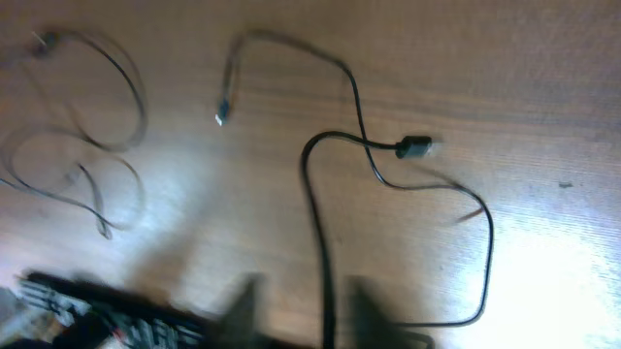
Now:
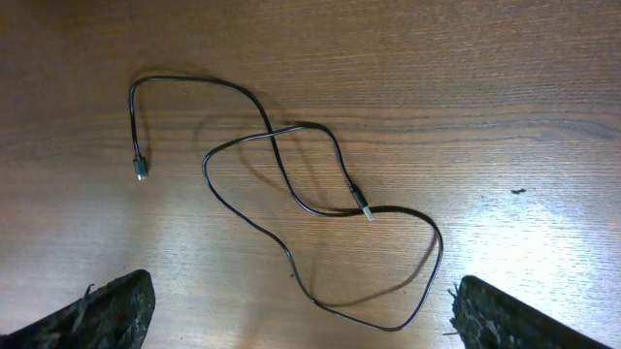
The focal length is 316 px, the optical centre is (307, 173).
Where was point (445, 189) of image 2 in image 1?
[497, 176]
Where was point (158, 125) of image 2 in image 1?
[248, 83]
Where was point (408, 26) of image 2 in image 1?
[490, 25]
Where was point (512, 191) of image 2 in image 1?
[560, 185]
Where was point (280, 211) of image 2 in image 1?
[341, 178]
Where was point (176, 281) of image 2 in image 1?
[229, 232]
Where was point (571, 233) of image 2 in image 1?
[610, 231]
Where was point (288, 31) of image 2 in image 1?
[382, 17]
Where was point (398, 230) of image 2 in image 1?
[446, 208]
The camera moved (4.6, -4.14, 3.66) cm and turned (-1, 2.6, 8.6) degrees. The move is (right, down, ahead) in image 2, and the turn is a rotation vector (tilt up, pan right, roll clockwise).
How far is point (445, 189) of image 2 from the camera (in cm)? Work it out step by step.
In image 1: (497, 176)
Lens distortion: small
Without the rotation = (497, 176) rotated by (1, -2.6, -8.6) degrees = (476, 144)
Parallax in y = 144 - 189 = -45 px
Pixels from centre = 144 - 173 = -29 px
Depth = (focal length * move down - pixels from centre * move ahead) / parallax = (316 * (-4.14) - (-29) * 3.66) / (-45) = (-1308.24 - (-106.14)) / (-45) = -1202.1 / (-45) = 26.7 cm
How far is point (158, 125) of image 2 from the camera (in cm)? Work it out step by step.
In image 1: (248, 83)
Lens distortion: small
Without the rotation = (248, 83) rotated by (1, -2.6, -8.6) degrees = (219, 87)
Parallax in x = 219 - 158 = 61 px
Pixels from centre = 219 - 307 = -88 px
Depth = (focal length * move right - pixels from centre * move ahead) / parallax = (316 * 4.6 - (-88) * 3.66) / 61 = (1453.6 - (-322.08)) / 61 = 1775.68 / 61 = 29.1 cm
